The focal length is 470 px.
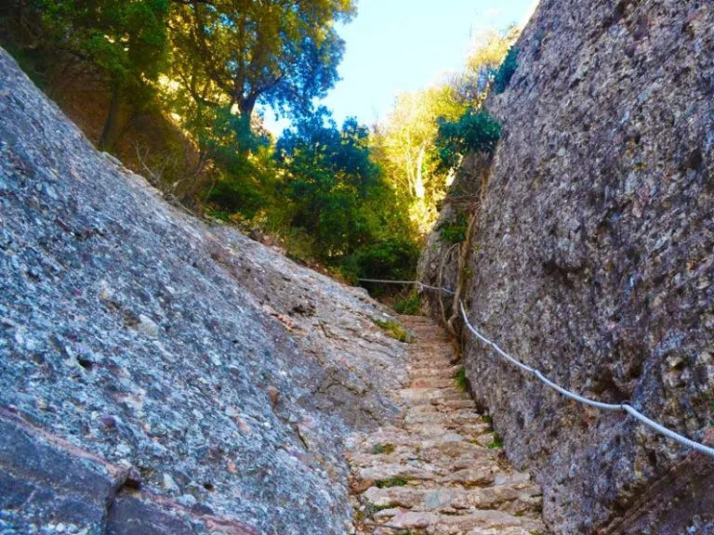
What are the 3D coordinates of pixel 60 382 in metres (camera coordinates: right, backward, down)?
(-1.40, -2.23, 0.54)

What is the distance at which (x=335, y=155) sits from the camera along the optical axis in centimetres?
1368

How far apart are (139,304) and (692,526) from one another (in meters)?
3.63

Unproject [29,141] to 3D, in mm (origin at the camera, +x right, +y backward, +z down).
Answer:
(-2667, -3830, -1025)

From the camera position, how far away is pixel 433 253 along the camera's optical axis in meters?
11.5

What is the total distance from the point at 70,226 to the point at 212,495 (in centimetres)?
237

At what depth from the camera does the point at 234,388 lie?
369 centimetres

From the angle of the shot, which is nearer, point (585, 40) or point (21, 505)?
point (21, 505)

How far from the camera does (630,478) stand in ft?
8.38

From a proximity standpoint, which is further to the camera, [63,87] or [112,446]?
[63,87]

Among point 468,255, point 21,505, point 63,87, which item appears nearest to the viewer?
point 21,505

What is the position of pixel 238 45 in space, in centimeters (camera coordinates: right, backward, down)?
(-357, -1418, -671)

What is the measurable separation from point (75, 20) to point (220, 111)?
10.8 ft

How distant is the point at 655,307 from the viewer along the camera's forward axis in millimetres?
2785

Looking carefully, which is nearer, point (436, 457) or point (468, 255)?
point (436, 457)

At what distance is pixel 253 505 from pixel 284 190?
11.1m

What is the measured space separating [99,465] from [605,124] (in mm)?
4374

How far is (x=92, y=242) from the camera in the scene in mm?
3707

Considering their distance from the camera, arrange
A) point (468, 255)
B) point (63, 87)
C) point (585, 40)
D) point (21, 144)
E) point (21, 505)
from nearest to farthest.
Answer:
point (21, 505) → point (21, 144) → point (585, 40) → point (468, 255) → point (63, 87)

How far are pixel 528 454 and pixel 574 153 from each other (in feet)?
9.27

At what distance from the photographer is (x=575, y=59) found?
5.48m

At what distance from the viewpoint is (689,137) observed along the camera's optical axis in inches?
114

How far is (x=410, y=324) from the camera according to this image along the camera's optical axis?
9.97 m
